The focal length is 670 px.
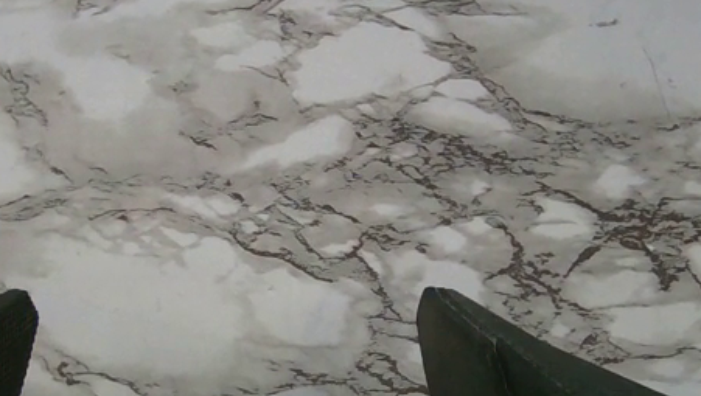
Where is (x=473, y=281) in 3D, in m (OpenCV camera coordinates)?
(0.037, 0.026, 0.212)

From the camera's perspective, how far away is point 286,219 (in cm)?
22.6

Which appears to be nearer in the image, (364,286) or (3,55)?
(364,286)

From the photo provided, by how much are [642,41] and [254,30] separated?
0.146 metres

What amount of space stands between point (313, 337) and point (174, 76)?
12.3 cm

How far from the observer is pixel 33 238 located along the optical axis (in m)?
0.223

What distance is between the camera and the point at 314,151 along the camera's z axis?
0.790 feet

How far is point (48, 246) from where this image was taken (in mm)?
222

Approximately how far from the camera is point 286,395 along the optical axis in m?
0.193

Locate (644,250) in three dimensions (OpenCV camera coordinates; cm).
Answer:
(8.8, 1.6, 21.7)

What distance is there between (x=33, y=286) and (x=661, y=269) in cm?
19.8

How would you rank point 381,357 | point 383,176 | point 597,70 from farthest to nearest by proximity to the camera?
1. point 597,70
2. point 383,176
3. point 381,357

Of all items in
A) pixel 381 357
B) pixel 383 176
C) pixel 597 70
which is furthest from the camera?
pixel 597 70

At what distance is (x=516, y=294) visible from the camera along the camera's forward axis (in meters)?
0.210

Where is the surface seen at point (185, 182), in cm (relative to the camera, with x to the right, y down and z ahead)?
(-5.9, -0.6, 23.5)

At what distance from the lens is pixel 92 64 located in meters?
0.268

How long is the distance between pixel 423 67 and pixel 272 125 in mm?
61

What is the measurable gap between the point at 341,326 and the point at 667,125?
0.430 ft

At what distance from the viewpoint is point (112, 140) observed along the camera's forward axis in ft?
0.809

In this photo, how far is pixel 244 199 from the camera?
0.756 feet

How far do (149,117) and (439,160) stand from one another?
10.9 centimetres

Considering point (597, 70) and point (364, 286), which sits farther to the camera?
point (597, 70)

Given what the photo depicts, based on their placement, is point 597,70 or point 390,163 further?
point 597,70
